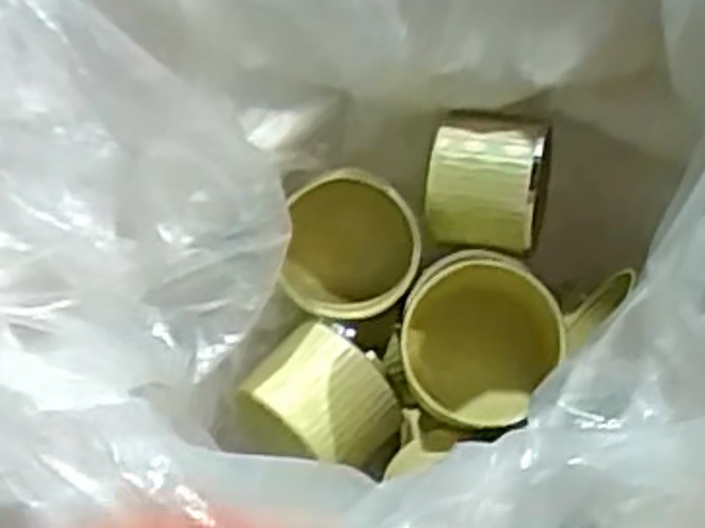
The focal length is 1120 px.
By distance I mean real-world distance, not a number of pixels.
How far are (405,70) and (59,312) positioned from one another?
0.357 meters

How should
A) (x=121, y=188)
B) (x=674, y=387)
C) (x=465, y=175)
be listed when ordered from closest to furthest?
(x=674, y=387), (x=121, y=188), (x=465, y=175)

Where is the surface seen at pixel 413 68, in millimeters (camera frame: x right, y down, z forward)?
(47, -148, 858)

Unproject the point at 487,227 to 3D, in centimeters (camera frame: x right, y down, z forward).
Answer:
(10.1, -2.7, 83.6)

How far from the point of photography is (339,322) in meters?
0.838

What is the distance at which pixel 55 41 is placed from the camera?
723 mm

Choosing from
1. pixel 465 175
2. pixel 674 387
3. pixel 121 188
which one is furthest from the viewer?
pixel 465 175

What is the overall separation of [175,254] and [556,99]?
29.7 cm

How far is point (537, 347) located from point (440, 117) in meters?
0.203

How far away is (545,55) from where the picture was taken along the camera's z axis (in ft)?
2.677

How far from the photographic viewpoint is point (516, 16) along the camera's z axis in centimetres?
80.7

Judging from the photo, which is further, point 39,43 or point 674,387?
point 39,43

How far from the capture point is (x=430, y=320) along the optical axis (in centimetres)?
78.1

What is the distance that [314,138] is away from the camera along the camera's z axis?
2.909 ft

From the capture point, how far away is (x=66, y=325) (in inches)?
24.70

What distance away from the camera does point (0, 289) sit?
2.089ft

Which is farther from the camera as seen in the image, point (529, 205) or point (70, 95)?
point (529, 205)

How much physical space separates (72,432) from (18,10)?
0.342 metres

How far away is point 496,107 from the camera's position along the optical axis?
85.0 cm

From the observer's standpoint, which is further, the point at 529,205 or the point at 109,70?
the point at 529,205

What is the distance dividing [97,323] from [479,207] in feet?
1.036

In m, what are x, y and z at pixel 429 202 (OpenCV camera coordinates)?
(0.057, -0.046, 0.842)

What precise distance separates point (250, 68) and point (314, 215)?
0.429ft
